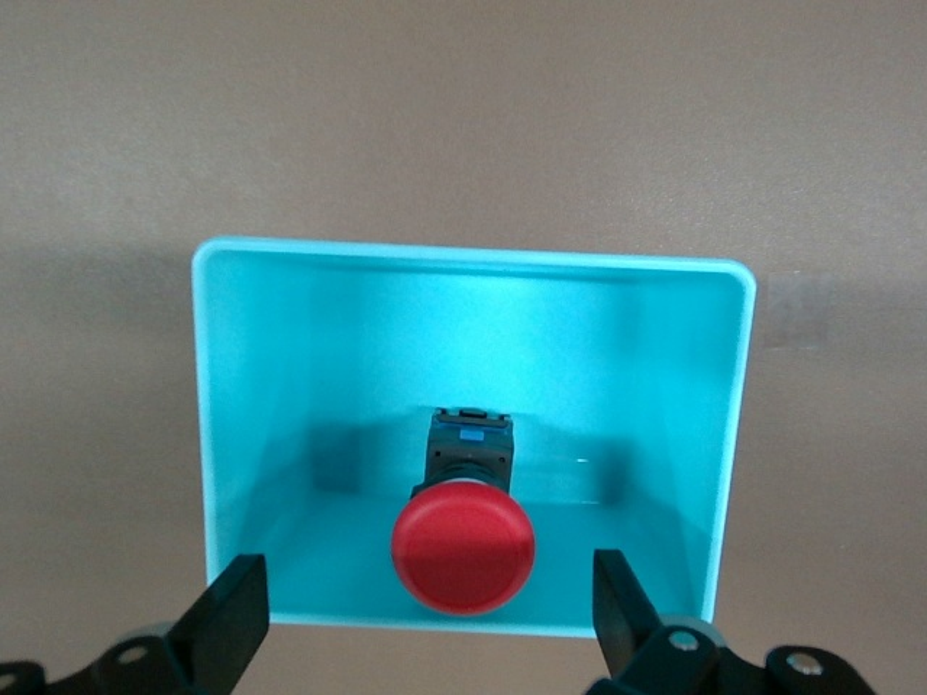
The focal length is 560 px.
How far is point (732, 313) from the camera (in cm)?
14.7
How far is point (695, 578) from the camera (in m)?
0.164
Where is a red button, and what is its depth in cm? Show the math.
Location: (464, 550)
Edges: (401, 511), (525, 511)
Apparent span = 525 - 401 = 124 px
Real span ≈ 3.4 cm
Depth = focal length × real span / apparent span = 560 × 3.4 / 124 = 15.4 cm
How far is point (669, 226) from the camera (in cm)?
21.2
